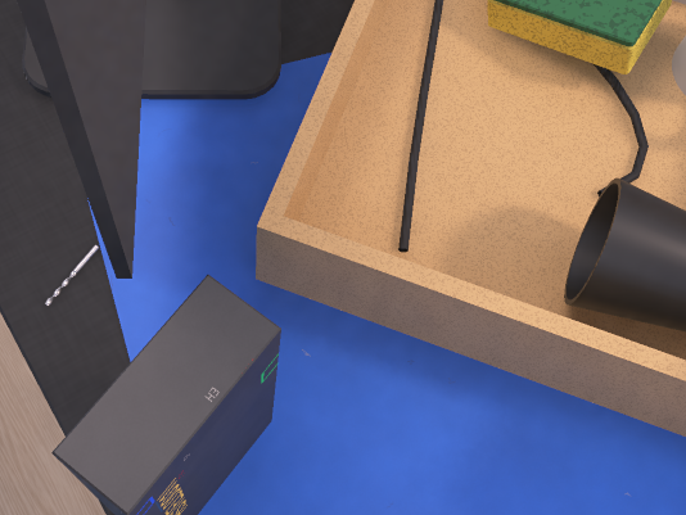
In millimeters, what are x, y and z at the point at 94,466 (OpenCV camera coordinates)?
(-94, 79, 339)

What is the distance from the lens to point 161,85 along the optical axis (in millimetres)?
589

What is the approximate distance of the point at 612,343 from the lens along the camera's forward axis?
0.477 meters

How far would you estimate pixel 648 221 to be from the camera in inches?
19.85

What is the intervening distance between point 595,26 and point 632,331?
0.624ft

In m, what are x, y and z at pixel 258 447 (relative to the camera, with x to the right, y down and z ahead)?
(-0.048, 0.107, 0.513)

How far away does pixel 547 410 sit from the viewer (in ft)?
1.766

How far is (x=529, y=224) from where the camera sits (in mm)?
582

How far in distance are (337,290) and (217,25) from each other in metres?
0.211

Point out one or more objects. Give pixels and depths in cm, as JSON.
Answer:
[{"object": "cup", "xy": [671, 269], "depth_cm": 50.2}]

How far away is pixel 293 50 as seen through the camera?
2.040ft

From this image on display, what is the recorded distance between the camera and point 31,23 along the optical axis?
0.888 feet

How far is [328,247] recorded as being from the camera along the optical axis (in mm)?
484
